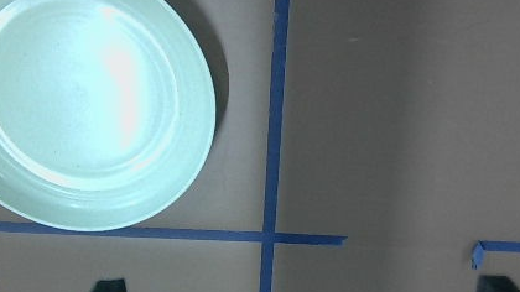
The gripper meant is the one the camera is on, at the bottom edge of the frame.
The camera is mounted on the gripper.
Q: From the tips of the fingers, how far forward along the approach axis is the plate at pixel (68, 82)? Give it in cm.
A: About 25.4 cm
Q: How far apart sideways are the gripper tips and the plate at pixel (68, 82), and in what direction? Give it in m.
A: 0.150 m to the left
